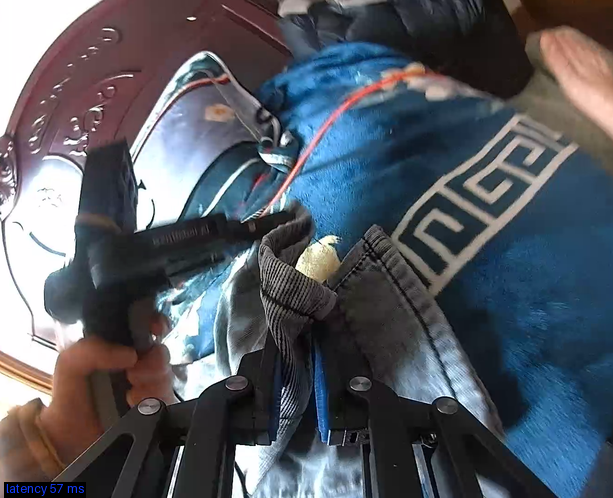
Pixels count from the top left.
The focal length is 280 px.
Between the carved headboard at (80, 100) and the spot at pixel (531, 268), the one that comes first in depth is the spot at pixel (531, 268).
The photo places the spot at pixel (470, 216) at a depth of 0.16 m.
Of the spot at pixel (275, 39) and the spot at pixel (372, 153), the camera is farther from the spot at pixel (275, 39).
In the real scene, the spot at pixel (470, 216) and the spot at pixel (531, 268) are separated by 0.05 m, point to point.
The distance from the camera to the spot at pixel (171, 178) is 0.42 m.
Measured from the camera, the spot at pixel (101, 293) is 0.12 m away.
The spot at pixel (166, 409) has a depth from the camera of 0.06 m.
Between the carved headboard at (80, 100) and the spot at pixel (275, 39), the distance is 0.57 m.
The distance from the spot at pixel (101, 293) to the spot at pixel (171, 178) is 0.35 m.
